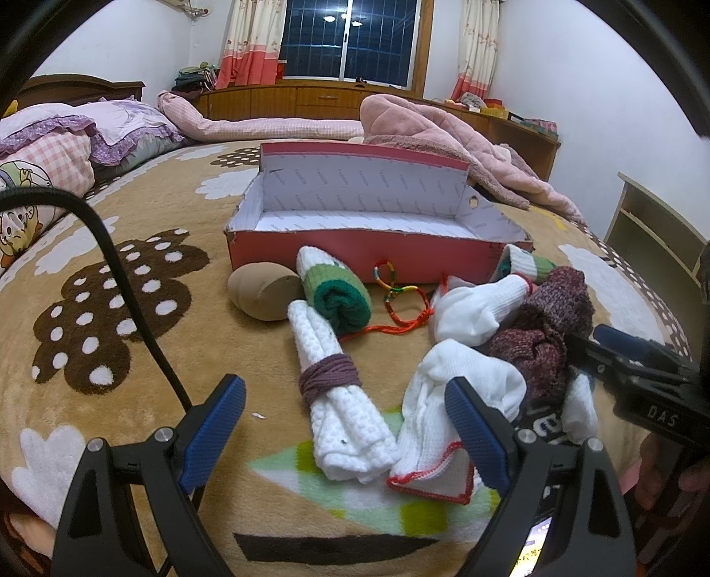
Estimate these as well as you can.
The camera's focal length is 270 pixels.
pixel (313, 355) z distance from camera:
0.140 m
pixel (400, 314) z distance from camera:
0.203 m
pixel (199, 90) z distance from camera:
1.539 m
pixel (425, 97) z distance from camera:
2.051 m
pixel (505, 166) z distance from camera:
0.541 m
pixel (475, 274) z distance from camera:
0.227 m
